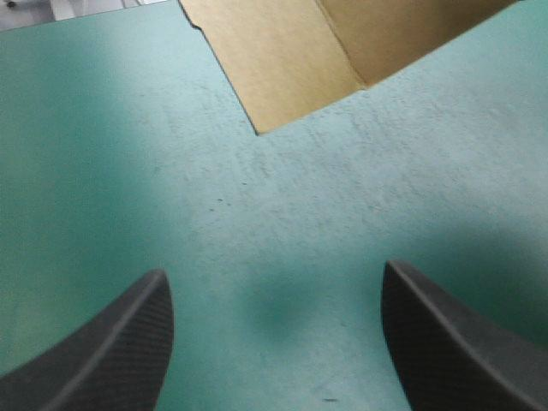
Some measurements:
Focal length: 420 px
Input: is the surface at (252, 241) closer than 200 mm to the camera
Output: No
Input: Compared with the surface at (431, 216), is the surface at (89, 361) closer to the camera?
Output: Yes
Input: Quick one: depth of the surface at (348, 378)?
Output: Approx. 290 mm
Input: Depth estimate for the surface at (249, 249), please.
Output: Approx. 362 mm
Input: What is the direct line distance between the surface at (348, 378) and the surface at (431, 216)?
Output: Approx. 163 mm
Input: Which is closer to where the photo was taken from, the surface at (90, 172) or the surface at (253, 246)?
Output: The surface at (253, 246)
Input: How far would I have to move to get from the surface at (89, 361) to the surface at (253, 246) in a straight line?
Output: Approx. 291 mm
